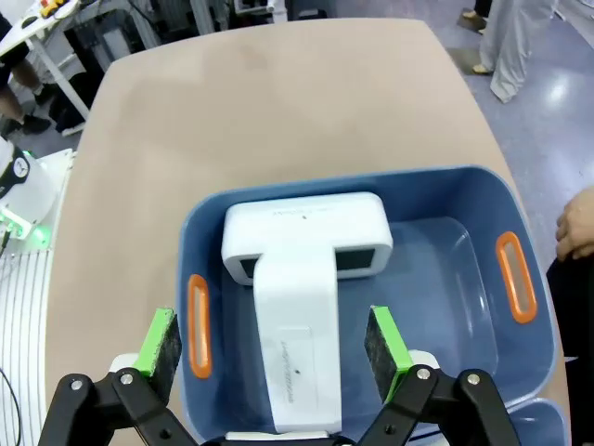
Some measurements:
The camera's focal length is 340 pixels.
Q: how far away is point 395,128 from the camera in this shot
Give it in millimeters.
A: 397 mm from the camera.
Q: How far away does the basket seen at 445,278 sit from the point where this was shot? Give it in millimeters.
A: The depth is 307 mm.
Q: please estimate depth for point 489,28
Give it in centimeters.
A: 130.0 cm, roughly.
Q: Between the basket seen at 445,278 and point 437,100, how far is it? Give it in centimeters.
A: They're about 25.4 cm apart.
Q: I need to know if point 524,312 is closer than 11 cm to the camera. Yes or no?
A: No.
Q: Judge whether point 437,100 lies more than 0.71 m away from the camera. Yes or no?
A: No.
